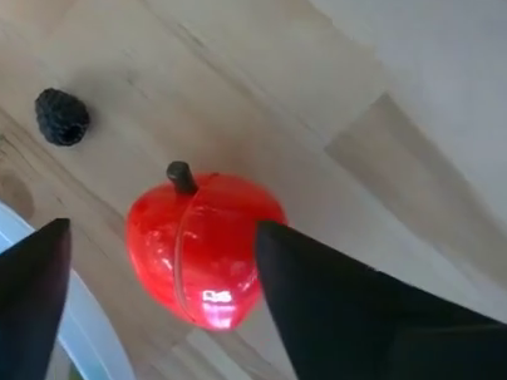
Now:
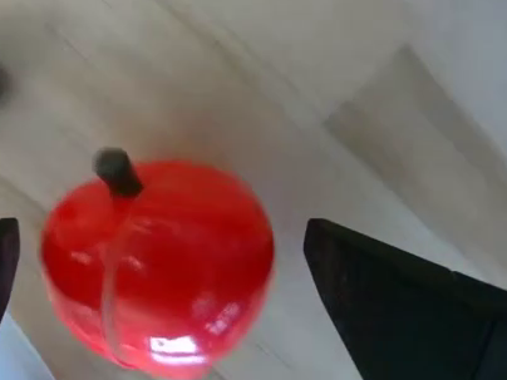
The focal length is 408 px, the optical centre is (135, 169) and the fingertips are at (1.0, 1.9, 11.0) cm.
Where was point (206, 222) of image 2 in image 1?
[242, 211]
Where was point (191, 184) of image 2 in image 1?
[231, 185]
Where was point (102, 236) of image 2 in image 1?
[171, 219]
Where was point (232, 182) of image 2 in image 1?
[259, 187]
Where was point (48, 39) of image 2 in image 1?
[127, 88]
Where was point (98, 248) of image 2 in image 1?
[168, 227]
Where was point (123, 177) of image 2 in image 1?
[185, 180]
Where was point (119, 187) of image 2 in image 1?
[182, 188]
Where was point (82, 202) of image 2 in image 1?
[154, 198]
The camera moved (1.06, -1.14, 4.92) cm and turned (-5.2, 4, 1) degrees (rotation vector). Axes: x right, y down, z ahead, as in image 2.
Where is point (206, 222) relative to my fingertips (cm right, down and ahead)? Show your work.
Match in image 1: (242, 211)
Lens distortion: small
Corrected for the turn = (242, 211) rotated by (5.2, -4, -1) degrees = (212, 172)
Shift in y = 172 - 222 = -50 px
Pixels from centre = 172 - 169 = 3 px
Depth = (focal length · move down - pixels from centre · move ahead) / shift = (408 · (-1.14) - 3 · 4.92) / (-50) = (-465.12 - 14.76) / (-50) = -479.88 / (-50) = 9.6 cm
Right of the camera = (x - centre x) · depth / focal length = (206 - 135) · 9.6 / 408 = 1.7 cm
Down from the camera = (y - centre y) · depth / focal length = (222 - 169) · 9.6 / 408 = 1.2 cm
Offset = (right, down, depth) - fingertips = (1.7, 1.2, 9.6) - (1.0, 1.9, 11.0) = (0.7, -0.7, -1.4) cm
Would the fingertips close on that exact spot? maybe
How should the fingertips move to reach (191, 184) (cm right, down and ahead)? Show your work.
Match in image 1: (231, 185)
Lens distortion: small
Corrected for the turn = (231, 185) rotated by (5.2, -4, -1) degrees = (201, 147)
Shift in y = 147 - 184 = -37 px
Pixels from centre = 147 - 169 = -22 px
Depth = (focal length · move down - pixels from centre · move ahead) / shift = (408 · (-1.14) - (-22) · 4.92) / (-37) = (-465.12 - (-108.24)) / (-37) = -356.88 / (-37) = 9.6 cm
Right of the camera = (x - centre x) · depth / focal length = (191 - 135) · 9.6 / 408 = 1.3 cm
Down from the camera = (y - centre y) · depth / focal length = (184 - 169) · 9.6 / 408 = 0.4 cm
Offset = (right, down, depth) - fingertips = (1.3, 0.4, 9.6) - (1.0, 1.9, 11.0) = (0.3, -1.5, -1.4) cm
Would the fingertips close on that exact spot? no
